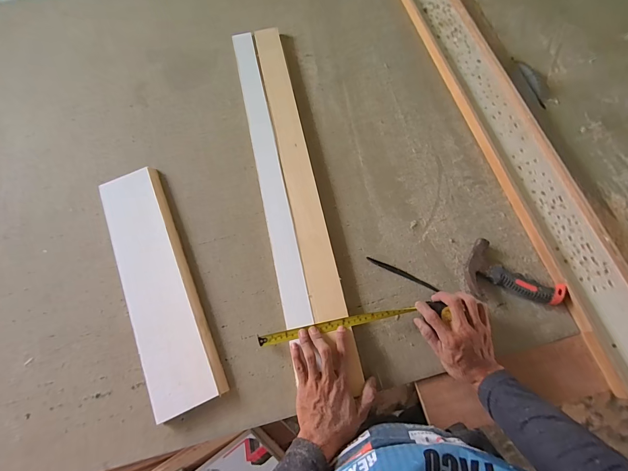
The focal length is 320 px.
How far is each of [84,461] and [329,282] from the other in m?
0.497

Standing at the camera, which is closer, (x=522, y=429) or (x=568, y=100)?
(x=522, y=429)

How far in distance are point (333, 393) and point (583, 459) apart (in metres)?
0.303

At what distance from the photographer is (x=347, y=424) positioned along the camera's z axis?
1.581ft

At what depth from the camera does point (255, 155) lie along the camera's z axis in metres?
0.685

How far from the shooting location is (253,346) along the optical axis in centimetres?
57.2

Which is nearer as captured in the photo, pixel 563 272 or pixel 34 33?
pixel 563 272

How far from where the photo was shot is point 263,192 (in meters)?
0.657

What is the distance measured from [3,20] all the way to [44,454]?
3.395 ft

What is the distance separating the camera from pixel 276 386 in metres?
0.549

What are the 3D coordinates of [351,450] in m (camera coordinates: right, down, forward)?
(0.053, 0.303, 0.456)

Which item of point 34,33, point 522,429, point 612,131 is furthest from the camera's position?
point 34,33

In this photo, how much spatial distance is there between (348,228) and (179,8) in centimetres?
76.4

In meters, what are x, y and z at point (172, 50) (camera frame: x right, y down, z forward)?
(-0.358, -0.469, 0.817)

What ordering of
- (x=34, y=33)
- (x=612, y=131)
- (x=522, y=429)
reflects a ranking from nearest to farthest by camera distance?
(x=522, y=429), (x=612, y=131), (x=34, y=33)

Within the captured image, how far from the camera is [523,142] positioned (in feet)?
2.173

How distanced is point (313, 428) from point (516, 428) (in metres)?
0.277

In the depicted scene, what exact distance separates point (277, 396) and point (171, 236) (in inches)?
14.16

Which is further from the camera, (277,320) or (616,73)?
(616,73)

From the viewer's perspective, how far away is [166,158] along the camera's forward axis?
71.7cm

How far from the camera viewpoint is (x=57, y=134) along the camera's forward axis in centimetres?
73.6

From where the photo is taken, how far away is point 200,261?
2.071 ft

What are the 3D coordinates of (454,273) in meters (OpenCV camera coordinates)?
(0.260, 0.070, 0.597)
